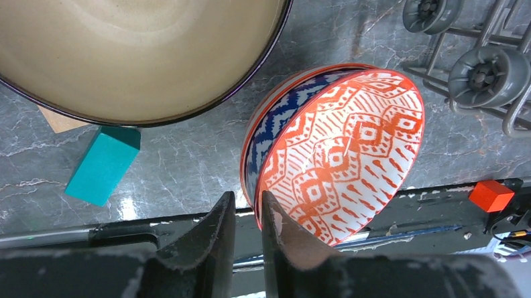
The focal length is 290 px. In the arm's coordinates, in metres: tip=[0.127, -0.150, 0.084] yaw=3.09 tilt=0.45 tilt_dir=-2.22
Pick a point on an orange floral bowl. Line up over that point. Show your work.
Orange floral bowl: at (342, 155)
Where the gripper would land: (240, 181)
Gap right in the image ~ 0.077 m
Gap up in the image ~ -0.005 m (as if seen from straight overhead; perspective puts the point's pixel above the landing spot)
Image right, in the arm's axes = (cos(yaw), sin(yaw)) = (cos(3.09), sin(3.09)) = (-0.999, 0.052)
Image up, in the arm's axes = (-sin(yaw), cos(yaw)) = (-0.052, -0.999)
Move = gap right * image right + gap up * image up = 0.077 * (-0.999, 0.052) + (-0.005) * (-0.052, -0.999) = (-0.077, 0.009) m
Target = tip + move = (0.127, -0.150) + (-0.077, 0.009) = (0.050, -0.141) m
Distance to move = sqrt((-0.077)**2 + 0.009**2) = 0.078 m
Lined up before the move (within 0.02 m)? 0.078 >= 0.02, so no
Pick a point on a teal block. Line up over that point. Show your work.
Teal block: at (113, 149)
Where the gripper would land: (240, 181)
Gap right in the image ~ -0.069 m
Gap up in the image ~ 0.010 m
Image right, in the arm's axes = (cos(yaw), sin(yaw)) = (cos(3.09), sin(3.09)) = (-0.999, 0.052)
Image up, in the arm's axes = (-sin(yaw), cos(yaw)) = (-0.052, -0.999)
Move = gap right * image right + gap up * image up = -0.069 * (-0.999, 0.052) + 0.010 * (-0.052, -0.999) = (0.068, -0.014) m
Target = tip + move = (0.127, -0.150) + (0.068, -0.014) = (0.195, -0.164) m
Distance to move = sqrt(0.068**2 + (-0.014)**2) = 0.069 m
Lined up before the move (within 0.02 m)? 0.069 >= 0.02, so no
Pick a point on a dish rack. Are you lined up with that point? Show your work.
Dish rack: at (486, 86)
Where the gripper would land: (240, 181)
Gap right in the image ~ 0.122 m
Gap up in the image ~ 0.051 m
Image right, in the arm's axes = (cos(yaw), sin(yaw)) = (cos(3.09), sin(3.09)) = (-0.999, 0.052)
Image up, in the arm's axes = (-sin(yaw), cos(yaw)) = (-0.052, -0.999)
Move = gap right * image right + gap up * image up = 0.122 * (-0.999, 0.052) + 0.051 * (-0.052, -0.999) = (-0.125, -0.045) m
Target = tip + move = (0.127, -0.150) + (-0.125, -0.045) = (0.002, -0.195) m
Distance to move = sqrt((-0.125)**2 + (-0.045)**2) = 0.133 m
Lined up (within 0.02 m)? 0.133 >= 0.02, so no
